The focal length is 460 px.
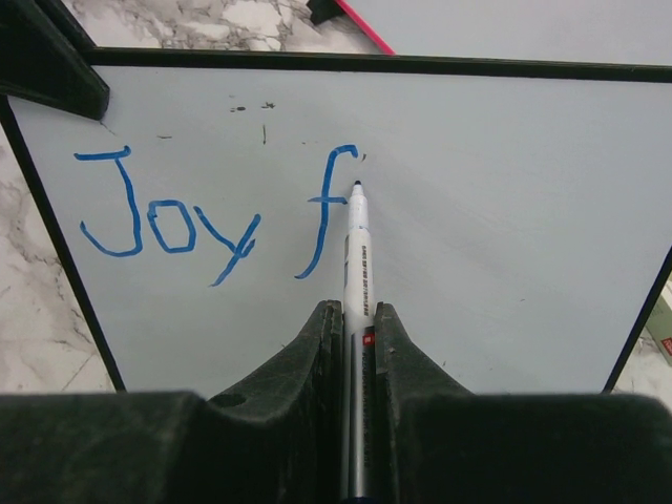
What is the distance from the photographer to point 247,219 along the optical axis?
210mm

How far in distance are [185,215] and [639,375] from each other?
1.065ft

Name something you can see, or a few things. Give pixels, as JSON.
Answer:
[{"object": "white marker", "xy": [356, 252]}]

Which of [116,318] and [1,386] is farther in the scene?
[1,386]

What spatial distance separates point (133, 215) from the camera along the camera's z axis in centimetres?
21.1

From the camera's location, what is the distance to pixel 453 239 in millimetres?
211

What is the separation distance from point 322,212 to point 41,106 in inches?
4.59

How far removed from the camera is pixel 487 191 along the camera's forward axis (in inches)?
7.75

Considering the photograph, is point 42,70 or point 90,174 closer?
point 42,70

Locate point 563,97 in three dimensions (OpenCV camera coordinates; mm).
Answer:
(91, -62, 173)

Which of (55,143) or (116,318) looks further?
(116,318)

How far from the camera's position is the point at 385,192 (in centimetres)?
19.9

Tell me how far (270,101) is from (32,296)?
0.265 m

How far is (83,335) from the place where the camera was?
1.083 ft

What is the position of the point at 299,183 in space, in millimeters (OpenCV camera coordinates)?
(-15, -30, 199)

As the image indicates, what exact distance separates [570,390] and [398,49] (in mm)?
296

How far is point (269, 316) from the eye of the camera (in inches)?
9.46

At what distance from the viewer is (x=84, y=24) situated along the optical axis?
0.436 meters
